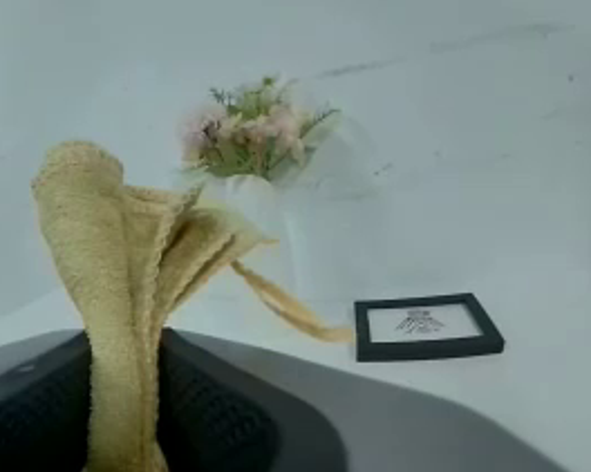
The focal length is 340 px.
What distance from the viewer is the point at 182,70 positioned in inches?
17.79

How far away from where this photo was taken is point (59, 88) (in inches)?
18.82

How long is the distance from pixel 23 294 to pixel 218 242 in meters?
0.810

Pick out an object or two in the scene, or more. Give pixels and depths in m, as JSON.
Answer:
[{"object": "cloth", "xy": [119, 336], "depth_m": 0.086}]

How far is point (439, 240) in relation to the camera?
1.602 feet

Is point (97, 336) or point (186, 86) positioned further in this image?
point (186, 86)

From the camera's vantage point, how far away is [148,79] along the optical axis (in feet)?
1.509

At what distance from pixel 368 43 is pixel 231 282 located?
39.1 cm

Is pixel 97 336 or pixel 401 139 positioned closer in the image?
pixel 97 336

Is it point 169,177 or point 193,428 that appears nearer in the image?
point 193,428

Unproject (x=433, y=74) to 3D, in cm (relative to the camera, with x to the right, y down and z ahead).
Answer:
(18.7, -18.9, 42.8)

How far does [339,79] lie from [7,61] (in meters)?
0.672

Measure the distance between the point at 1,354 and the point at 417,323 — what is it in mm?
435

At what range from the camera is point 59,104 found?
19.20 inches

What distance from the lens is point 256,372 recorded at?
0.083 m

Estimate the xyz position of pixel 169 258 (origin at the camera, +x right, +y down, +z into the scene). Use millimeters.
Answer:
(-38, 8, 104)

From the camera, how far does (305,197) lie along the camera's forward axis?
0.490 m

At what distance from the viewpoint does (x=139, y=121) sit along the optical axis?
0.482 meters
